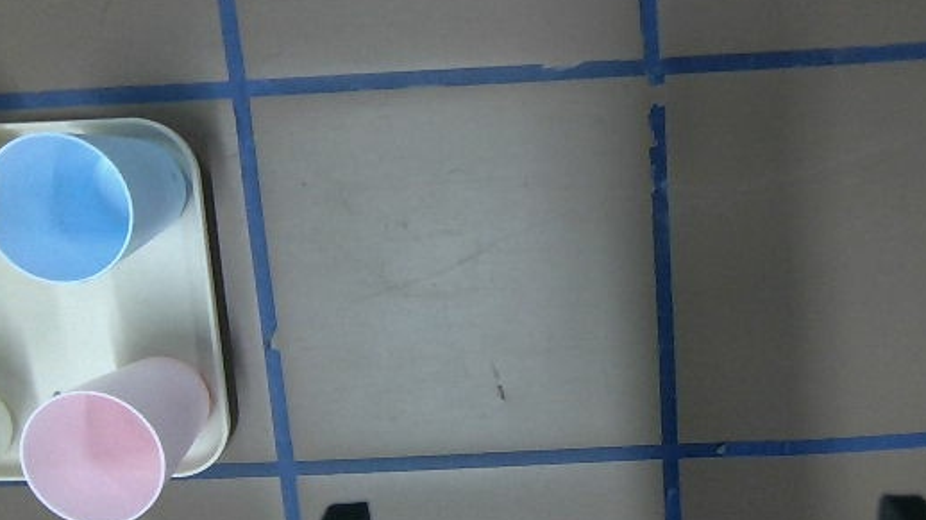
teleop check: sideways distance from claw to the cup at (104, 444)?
Left: 27.7 centimeters
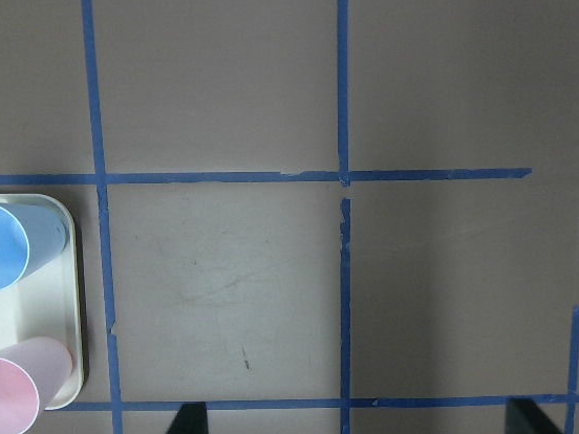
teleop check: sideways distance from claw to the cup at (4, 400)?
Left: 31.3 centimeters
